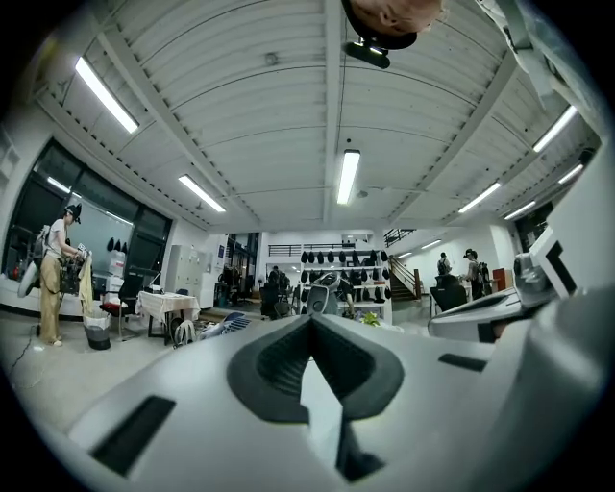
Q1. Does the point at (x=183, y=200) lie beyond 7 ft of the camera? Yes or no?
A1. yes

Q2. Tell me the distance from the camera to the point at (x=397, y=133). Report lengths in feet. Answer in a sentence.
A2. In camera coordinates, the point at (x=397, y=133) has a depth of 4.8 ft.

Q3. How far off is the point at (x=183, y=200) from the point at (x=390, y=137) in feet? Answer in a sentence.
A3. The 3D distance between the point at (x=390, y=137) and the point at (x=183, y=200) comes to 14.4 ft.

